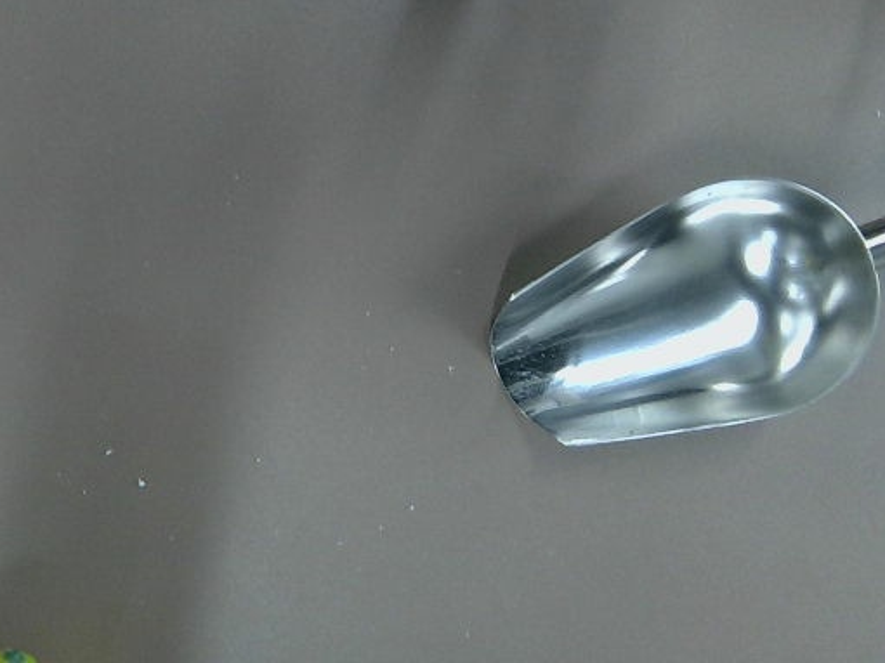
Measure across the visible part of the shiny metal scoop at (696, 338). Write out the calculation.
Actual size ≈ 9.6 cm
Endpoints: (676, 200), (710, 426)
Apparent size = √((710 - 676)² + (426 - 200)²) = 229 px
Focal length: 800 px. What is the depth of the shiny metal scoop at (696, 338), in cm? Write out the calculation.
Depth = focal length × actual size / apparent size = 800 × 9.6 / 229 = 33.5 cm
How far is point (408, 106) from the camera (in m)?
0.347
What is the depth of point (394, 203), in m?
0.347
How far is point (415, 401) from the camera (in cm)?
34.8
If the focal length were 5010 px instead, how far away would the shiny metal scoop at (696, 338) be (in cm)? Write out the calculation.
Depth = focal length × actual size / apparent size = 5010 × 9.6 / 229 = 210.0 cm
